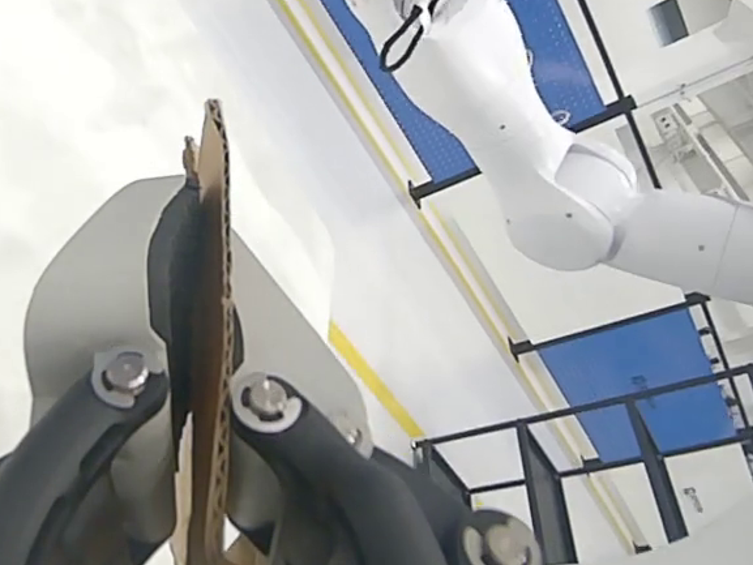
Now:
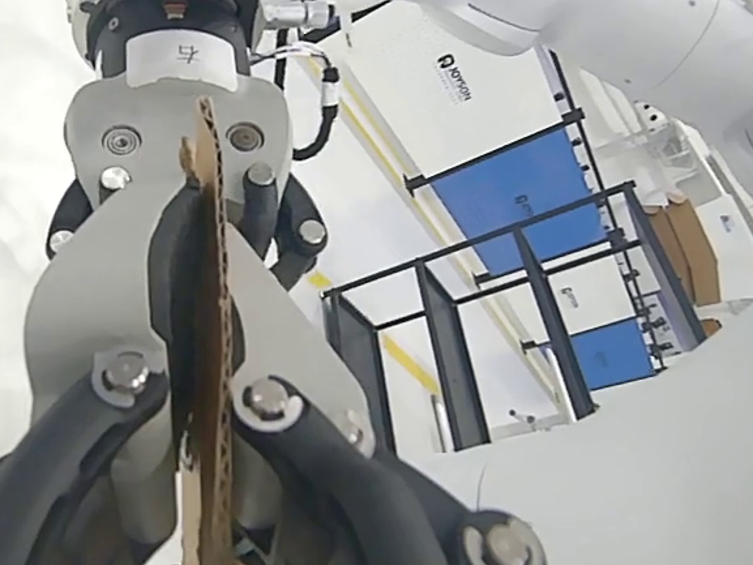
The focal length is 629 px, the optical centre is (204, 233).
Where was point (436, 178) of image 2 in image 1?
[544, 345]
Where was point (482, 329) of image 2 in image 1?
[588, 515]
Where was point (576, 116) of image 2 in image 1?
[700, 298]
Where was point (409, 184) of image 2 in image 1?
[514, 349]
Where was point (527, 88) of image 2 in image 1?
hidden
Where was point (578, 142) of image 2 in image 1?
[706, 332]
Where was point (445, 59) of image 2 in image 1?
hidden
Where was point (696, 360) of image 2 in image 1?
out of view
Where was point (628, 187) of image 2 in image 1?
out of view
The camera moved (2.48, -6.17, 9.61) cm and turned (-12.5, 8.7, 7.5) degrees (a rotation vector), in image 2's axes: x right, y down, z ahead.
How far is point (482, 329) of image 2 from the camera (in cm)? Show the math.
In image 1: (588, 515)
Lens distortion: too large to triangulate
Depth by eye: about 371.0 cm
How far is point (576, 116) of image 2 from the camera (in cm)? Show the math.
In image 1: (700, 298)
Lens distortion: too large to triangulate
Depth by eye: about 339.9 cm
